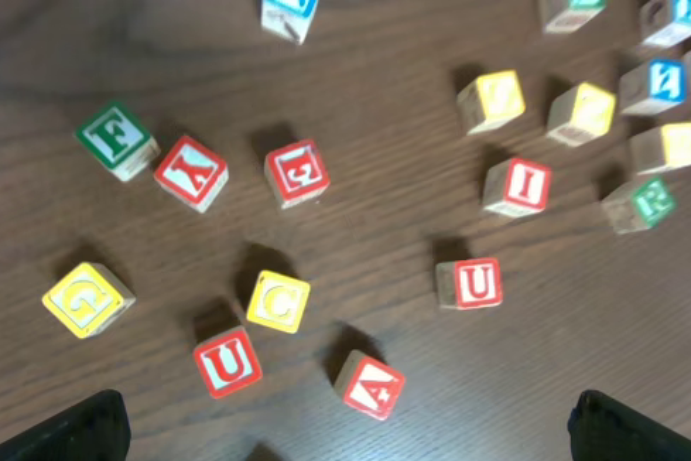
Query: If the photo is revealed on screen with a downward wipe, which of the green-faced cube near x=113, y=135 or the yellow-faced cube near x=89, y=297 shows up first?
Result: The green-faced cube.
Query: If the yellow-faced cube near x=89, y=297 and the red-lettered cube near x=296, y=170 exchange spots in this image, where does the red-lettered cube near x=296, y=170 sit relative to the yellow-faced cube near x=89, y=297, right or left?
Result: Left.
Query: Sweeping the gripper from the image's left edge toward its right edge, which object does it meet first, the red-lettered cube near x=296, y=170 or the yellow-faced cube near x=89, y=297?
Result: The yellow-faced cube.
Query: To push the green-faced cube near x=113, y=135 away from the gripper, which side of it should your hand go on, right or left, as seen from the camera?
Result: Right.
